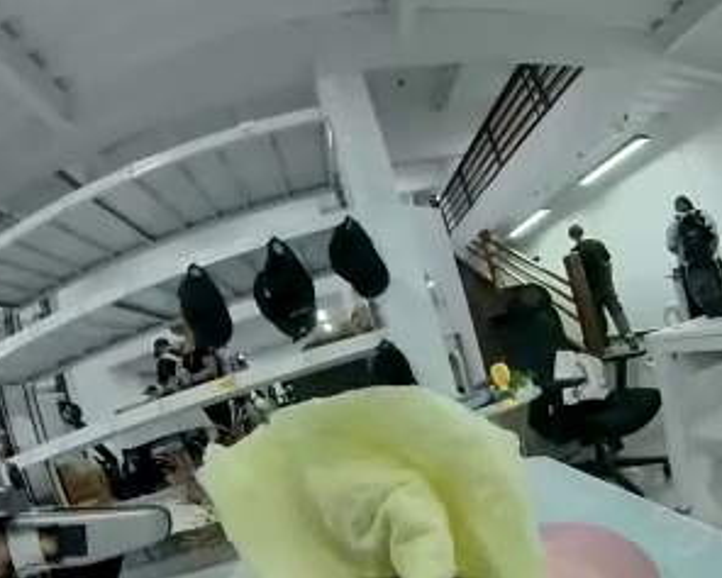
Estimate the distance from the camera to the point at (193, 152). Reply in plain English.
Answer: Somewhere near 1.38 m.
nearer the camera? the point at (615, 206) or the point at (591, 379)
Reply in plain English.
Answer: The point at (591, 379), it seems.
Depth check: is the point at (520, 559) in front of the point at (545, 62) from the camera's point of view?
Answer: Yes
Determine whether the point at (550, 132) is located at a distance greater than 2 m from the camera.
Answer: Yes
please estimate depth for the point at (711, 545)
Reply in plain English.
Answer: The point at (711, 545) sits about 0.21 m away.
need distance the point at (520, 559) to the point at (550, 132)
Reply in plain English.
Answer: I'd say 4.81 m.
